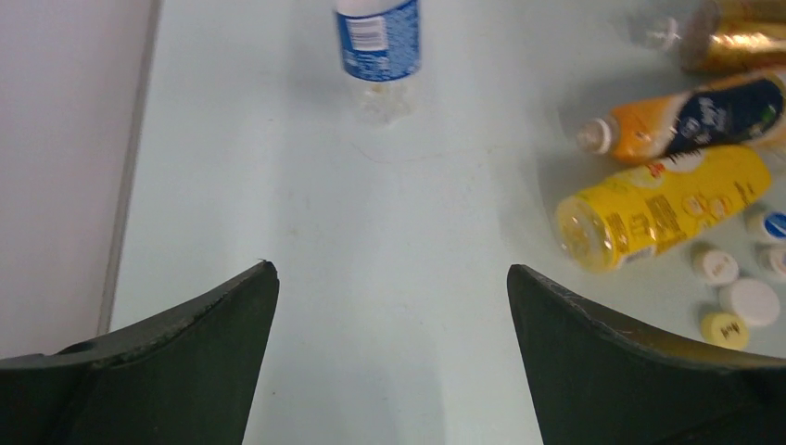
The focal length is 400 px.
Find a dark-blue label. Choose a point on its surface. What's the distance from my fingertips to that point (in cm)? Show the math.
Where the fingertips would meet: pixel (389, 270), depth: about 14.9 cm
Dark-blue label: pixel (727, 116), depth: about 33.6 cm
Ahead = object depth - fingertip depth = 33.6 - 14.9 = 18.7 cm
Right of the fingertips: about 28.4 cm
Down from the fingertips: about -10.9 cm
Straight-line distance = sqrt(ahead^2 + right^2 + down^2) = sqrt(18.7^2 + 28.4^2 + (-10.9)^2) = 35.7 cm
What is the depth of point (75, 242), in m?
0.383
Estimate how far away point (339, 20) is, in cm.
29.4
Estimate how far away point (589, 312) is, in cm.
9.3
